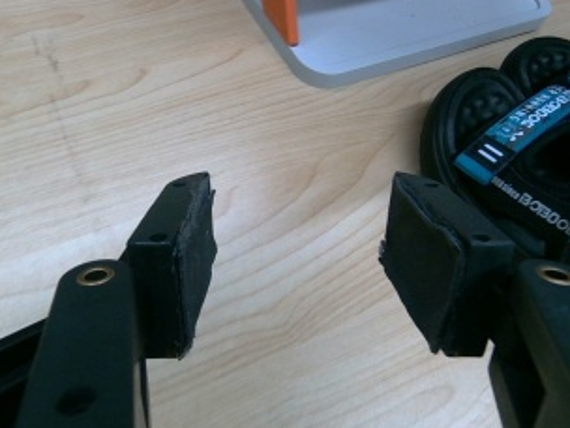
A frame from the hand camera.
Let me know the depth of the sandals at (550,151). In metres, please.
0.210 m
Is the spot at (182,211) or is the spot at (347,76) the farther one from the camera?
The spot at (347,76)
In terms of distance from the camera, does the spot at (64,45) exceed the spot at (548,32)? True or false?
False
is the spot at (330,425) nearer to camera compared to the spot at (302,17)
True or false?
True
